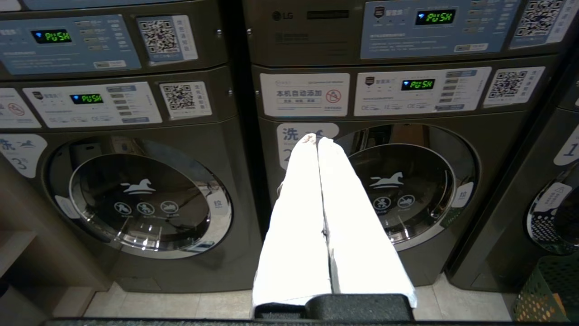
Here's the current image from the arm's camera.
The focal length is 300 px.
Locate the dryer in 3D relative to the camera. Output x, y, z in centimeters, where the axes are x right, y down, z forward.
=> (74.2, 18.5, 92.8)
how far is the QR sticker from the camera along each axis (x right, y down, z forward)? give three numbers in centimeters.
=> (-25.6, -26.0, 57.3)
